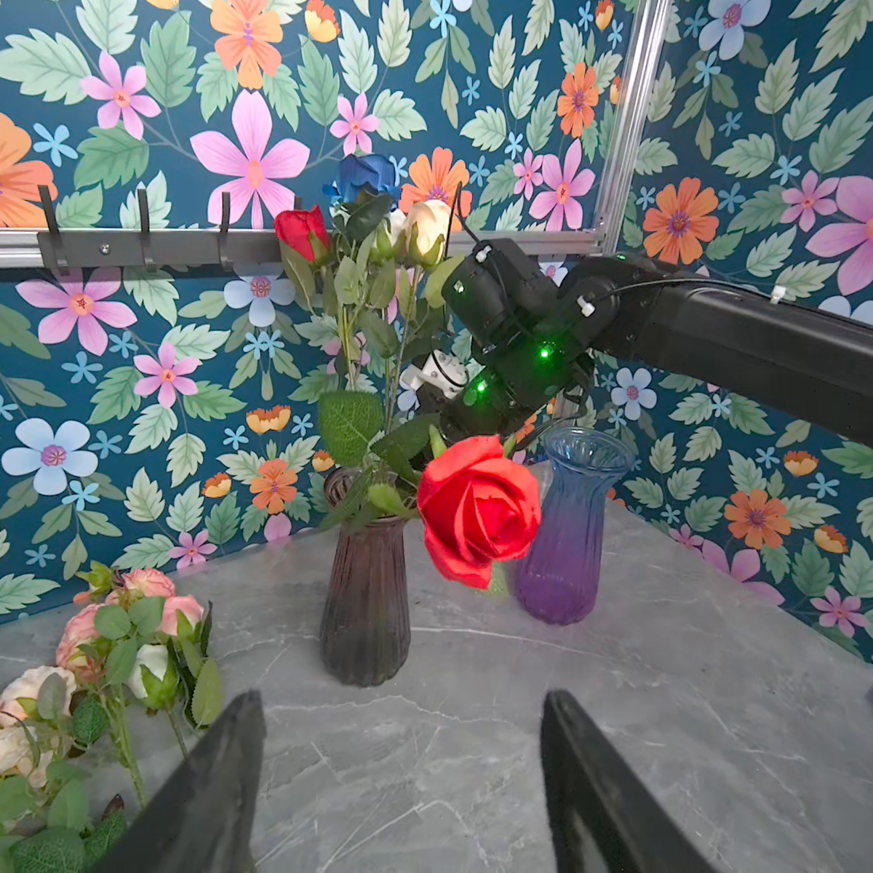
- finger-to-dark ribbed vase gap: 44.6 cm
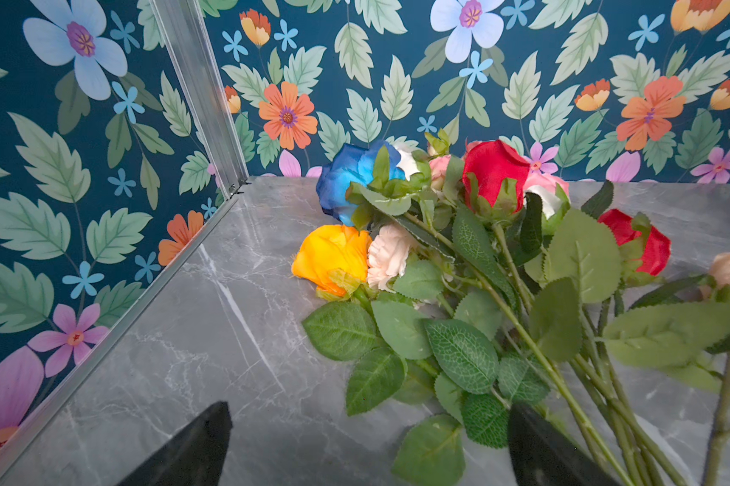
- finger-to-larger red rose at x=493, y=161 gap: 19.5 cm
